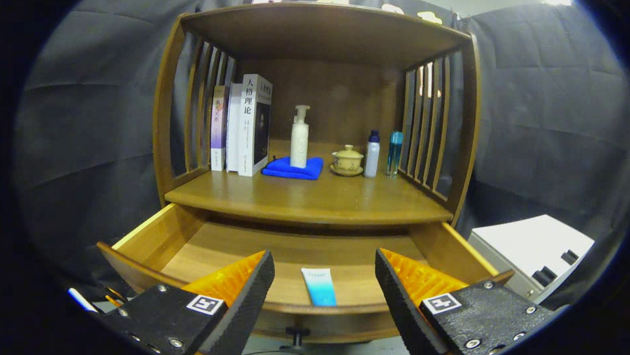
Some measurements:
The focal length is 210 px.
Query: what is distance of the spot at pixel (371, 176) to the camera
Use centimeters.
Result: about 54.4 cm
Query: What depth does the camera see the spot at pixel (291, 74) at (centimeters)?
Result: about 56.6 cm
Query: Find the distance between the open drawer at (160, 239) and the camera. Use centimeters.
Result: about 27.3 cm
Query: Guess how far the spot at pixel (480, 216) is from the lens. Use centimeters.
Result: about 89.1 cm
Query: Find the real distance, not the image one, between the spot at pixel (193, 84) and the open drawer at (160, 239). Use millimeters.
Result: about 343 mm
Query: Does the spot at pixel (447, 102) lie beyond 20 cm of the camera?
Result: yes
